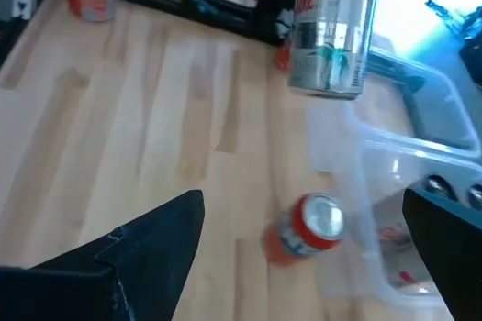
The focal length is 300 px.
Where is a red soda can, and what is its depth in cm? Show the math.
Pixel: (306, 232)
Edge pixels: (292, 207), (312, 254)
Apparent size = √((312 - 292)² + (254 - 207)²) = 51 px
True size ≈ 5.7 cm
Distance = focal length × true size / apparent size = 300 × 5.7 / 51 = 33.5 cm
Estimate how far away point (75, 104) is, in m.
0.40
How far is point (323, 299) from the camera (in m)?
0.40
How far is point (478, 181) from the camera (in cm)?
43.3
